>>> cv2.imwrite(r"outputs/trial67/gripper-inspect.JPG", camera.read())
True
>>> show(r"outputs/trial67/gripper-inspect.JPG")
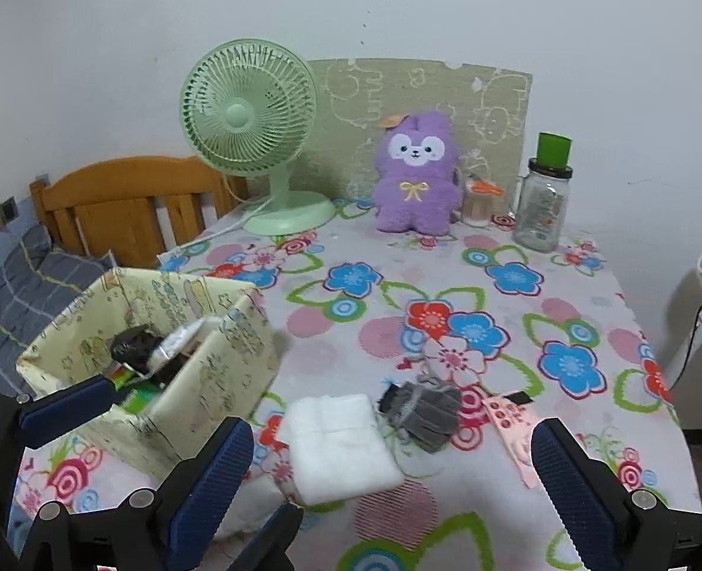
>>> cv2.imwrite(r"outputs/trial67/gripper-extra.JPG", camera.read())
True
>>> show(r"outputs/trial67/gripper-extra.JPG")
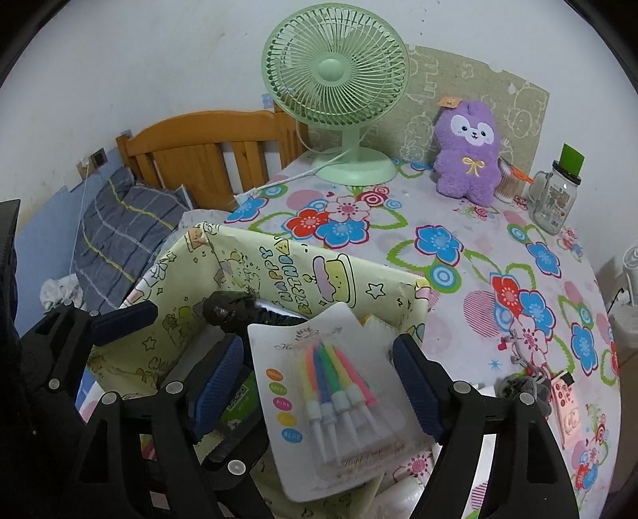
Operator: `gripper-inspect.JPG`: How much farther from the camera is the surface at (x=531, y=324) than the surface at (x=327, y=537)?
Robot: 176 mm
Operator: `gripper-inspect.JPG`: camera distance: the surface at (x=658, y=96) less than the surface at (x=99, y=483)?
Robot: no
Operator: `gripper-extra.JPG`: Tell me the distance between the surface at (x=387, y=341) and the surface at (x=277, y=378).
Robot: 63 mm
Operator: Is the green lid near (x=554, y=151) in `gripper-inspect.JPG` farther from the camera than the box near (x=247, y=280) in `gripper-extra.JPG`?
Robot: yes
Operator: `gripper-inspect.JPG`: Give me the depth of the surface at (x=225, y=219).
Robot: 674 mm
